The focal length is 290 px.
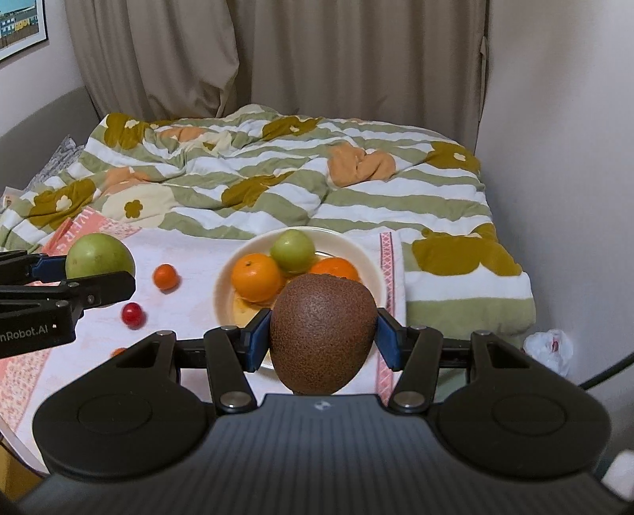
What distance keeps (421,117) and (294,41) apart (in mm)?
717

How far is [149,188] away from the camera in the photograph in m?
0.823

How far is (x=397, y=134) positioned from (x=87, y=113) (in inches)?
69.04

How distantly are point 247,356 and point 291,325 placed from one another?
0.089 feet

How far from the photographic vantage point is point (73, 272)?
0.138 meters

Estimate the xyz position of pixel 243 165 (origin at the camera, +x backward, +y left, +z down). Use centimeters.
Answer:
(-95.6, 26.0, -26.4)

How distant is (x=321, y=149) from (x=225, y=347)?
980 mm

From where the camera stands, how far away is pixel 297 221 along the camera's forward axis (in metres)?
0.737

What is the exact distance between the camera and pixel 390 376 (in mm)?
275

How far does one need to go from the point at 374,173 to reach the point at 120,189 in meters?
0.855

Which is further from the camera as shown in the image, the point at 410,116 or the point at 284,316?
the point at 410,116

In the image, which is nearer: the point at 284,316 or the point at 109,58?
the point at 284,316

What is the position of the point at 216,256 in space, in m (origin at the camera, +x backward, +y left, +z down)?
(-0.413, 0.152, 0.019)

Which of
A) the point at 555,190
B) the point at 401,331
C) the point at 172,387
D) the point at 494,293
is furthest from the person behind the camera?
the point at 555,190

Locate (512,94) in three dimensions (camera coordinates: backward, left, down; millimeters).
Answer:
(-775, -675, -525)

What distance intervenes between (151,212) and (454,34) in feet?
4.544

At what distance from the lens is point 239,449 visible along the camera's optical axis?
0.136 ft

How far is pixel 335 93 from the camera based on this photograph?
1.296 meters

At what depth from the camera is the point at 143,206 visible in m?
0.797

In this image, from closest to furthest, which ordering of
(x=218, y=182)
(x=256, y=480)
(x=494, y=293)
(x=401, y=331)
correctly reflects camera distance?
1. (x=256, y=480)
2. (x=401, y=331)
3. (x=494, y=293)
4. (x=218, y=182)

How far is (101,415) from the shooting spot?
0.133ft

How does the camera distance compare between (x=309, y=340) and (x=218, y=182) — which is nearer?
(x=309, y=340)

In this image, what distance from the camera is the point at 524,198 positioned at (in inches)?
30.51
